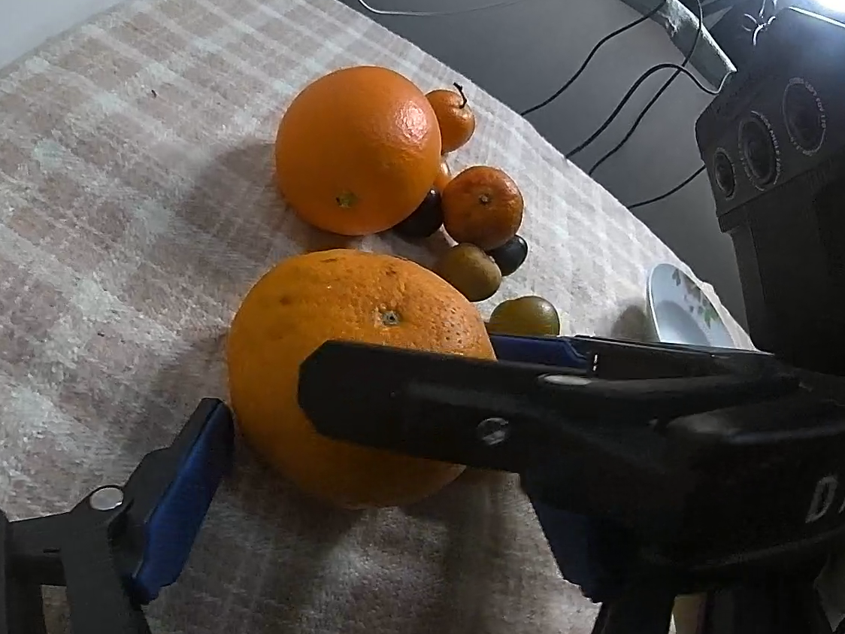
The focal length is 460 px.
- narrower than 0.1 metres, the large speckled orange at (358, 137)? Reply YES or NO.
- YES
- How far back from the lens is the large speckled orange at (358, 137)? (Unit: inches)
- I'd say 6 inches.
